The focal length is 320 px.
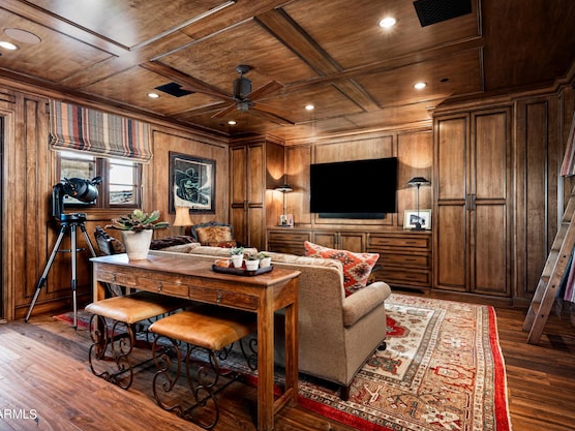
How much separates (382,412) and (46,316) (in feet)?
12.7

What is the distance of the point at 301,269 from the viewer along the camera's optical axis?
2133 mm

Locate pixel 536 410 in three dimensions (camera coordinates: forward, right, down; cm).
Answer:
(192, 150, 118)

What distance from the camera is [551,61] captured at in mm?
3262

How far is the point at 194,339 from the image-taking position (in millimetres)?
1810

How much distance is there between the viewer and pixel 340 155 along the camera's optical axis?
20.6 feet

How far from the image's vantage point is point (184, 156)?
568cm

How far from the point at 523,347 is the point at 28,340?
179 inches

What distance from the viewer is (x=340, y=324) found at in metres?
2.02

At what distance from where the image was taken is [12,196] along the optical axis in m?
3.68

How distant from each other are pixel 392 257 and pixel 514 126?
2396mm

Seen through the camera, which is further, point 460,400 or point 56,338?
point 56,338

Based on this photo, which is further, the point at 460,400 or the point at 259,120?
the point at 259,120

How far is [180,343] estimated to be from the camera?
3008 mm

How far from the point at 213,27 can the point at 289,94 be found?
1.65 m

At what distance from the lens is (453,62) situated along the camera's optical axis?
3.28m

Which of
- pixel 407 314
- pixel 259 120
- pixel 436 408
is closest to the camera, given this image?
pixel 436 408

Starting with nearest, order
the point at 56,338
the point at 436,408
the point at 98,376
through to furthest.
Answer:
the point at 436,408, the point at 98,376, the point at 56,338

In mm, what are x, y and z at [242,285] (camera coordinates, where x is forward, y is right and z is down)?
(1830, -253, 397)

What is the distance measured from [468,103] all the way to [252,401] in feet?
14.6

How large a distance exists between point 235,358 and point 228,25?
2.75 meters

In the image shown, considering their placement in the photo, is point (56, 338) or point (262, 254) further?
point (56, 338)

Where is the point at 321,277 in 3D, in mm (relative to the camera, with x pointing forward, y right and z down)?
(2068, 216, 398)
